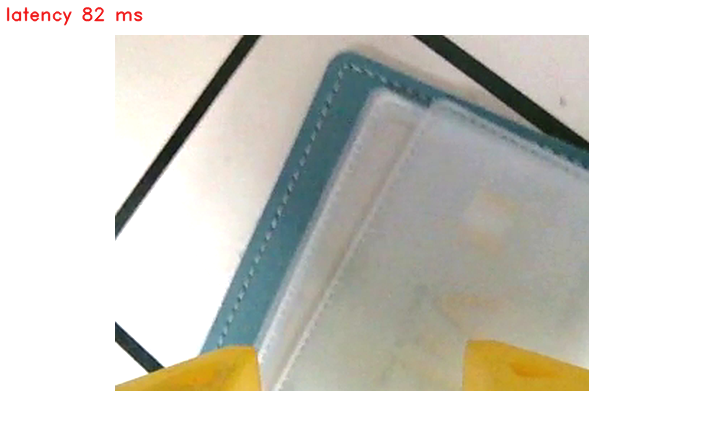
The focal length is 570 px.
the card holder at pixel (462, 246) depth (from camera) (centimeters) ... 11.2
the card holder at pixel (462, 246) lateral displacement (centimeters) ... 2.1 to the right
